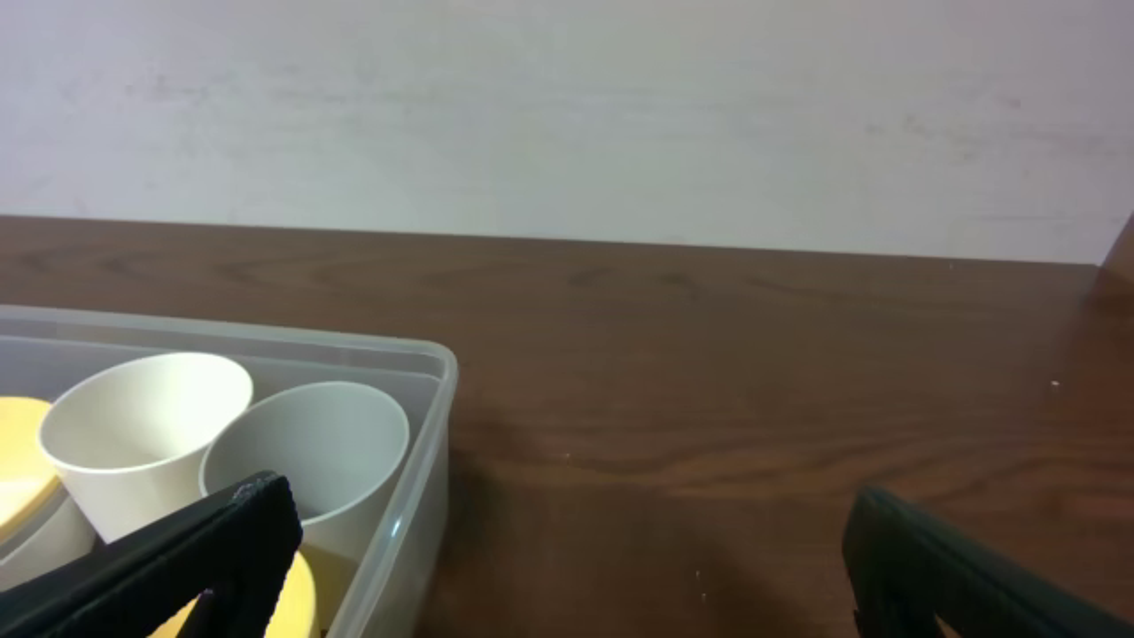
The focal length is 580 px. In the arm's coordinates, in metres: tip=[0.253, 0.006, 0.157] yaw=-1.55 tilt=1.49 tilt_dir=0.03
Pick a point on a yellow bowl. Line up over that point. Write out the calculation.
Yellow bowl: at (29, 481)
Going straight down, the gripper lands: below the picture
Offset right in the picture ≈ -0.217 m
Offset up in the picture ≈ 0.100 m
Picture right, in the arm's axes = (cos(yaw), sin(yaw)) = (cos(-1.55), sin(-1.55)) = (0.021, -1.000)
Picture up, in the arm's axes = (-sin(yaw), cos(yaw)) = (1.000, 0.021)
Move = offset right × picture right + offset up × picture up = -0.217 × (0.021, -1.000) + 0.100 × (1.000, 0.021) = (0.095, 0.219) m
Goal = tip + move = (0.253, 0.006) + (0.095, 0.219) = (0.348, 0.225) m
Distance to move = √(0.095² + 0.219²) = 0.239 m
Lined up before the move (within 0.02 m)? 0.239 ≥ 0.02, so no
